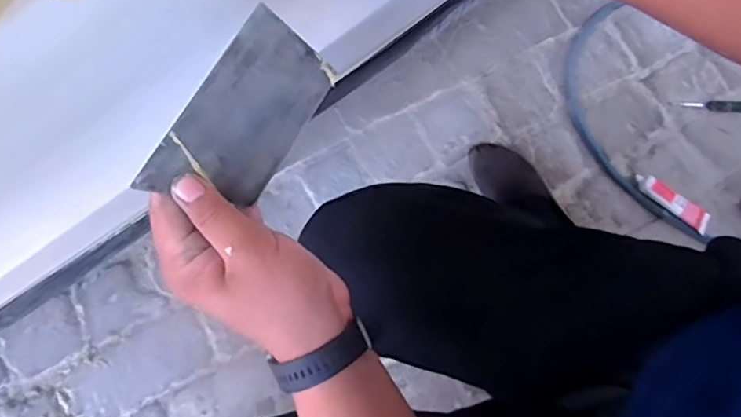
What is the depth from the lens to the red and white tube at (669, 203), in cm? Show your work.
Edge pixels: (636, 175), (707, 229)
Physical size parallel to the image plane ≈ 15.5 cm
Apparent size = sqrt((707 - 636)^2 + (229 - 175)^2) = 89 px
Focal length ≈ 550 px
Depth = focal length * physical size / apparent size = 550 * 15.5 / 89 = 95.8 cm
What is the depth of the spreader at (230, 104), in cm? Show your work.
Edge pixels: (268, 7), (138, 190)
Physical size parallel to the image plane ≈ 14.8 cm
Apparent size = sqrt((268 - 138)^2 + (190 - 7)^2) = 224 px
Depth = focal length * physical size / apparent size = 550 * 14.8 / 224 = 36.3 cm
